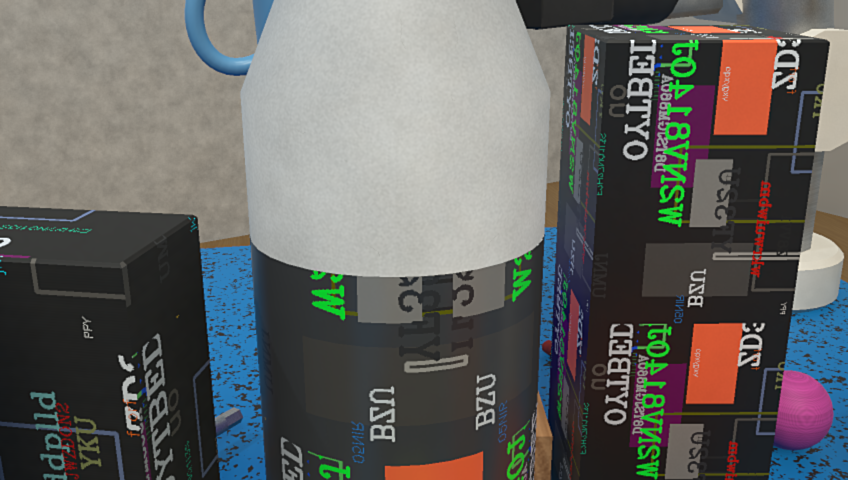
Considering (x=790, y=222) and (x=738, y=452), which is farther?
(x=738, y=452)

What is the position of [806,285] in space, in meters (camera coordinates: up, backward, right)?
(-0.029, -0.543, 0.244)

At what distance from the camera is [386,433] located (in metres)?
0.199

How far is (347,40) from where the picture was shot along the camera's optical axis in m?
0.179

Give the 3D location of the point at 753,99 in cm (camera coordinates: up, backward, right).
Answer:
(4.3, -26.4, 10.2)

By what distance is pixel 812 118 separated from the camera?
26.6 centimetres

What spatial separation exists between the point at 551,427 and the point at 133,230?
224 millimetres

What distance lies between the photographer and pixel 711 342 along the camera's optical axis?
0.948ft

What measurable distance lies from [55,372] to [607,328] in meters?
0.174

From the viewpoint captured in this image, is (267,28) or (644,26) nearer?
(267,28)

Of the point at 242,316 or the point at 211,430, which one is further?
the point at 242,316

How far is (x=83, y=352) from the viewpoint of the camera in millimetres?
183

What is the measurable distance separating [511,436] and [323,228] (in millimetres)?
73

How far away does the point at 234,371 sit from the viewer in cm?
47.5

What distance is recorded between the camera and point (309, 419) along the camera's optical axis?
0.205 metres

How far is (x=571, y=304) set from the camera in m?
0.318

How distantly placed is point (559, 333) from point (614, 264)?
7.1cm
